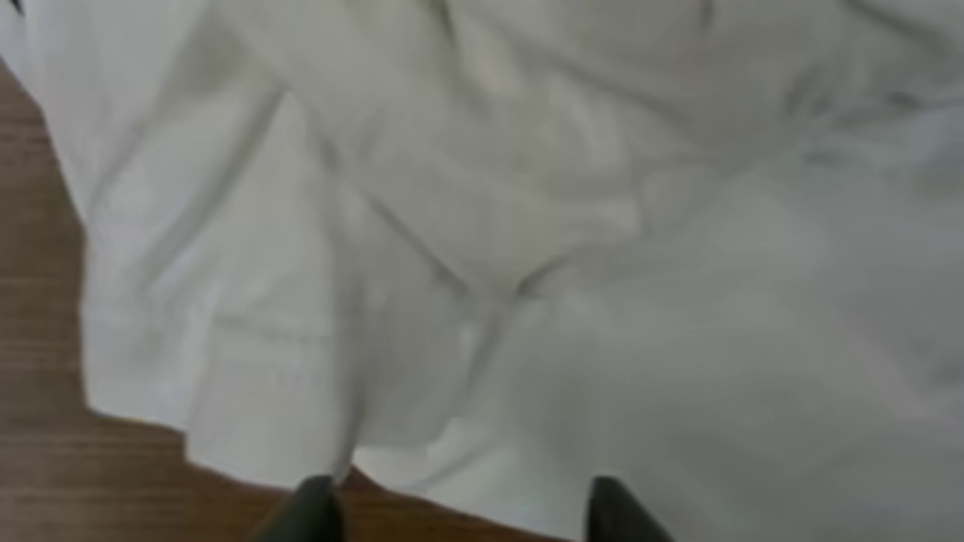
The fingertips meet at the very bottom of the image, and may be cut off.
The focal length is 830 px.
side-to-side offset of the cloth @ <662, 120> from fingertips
right by 3.8 centimetres
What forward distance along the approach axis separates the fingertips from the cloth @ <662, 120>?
roughly 8.4 centimetres
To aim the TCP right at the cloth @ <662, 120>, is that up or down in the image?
up
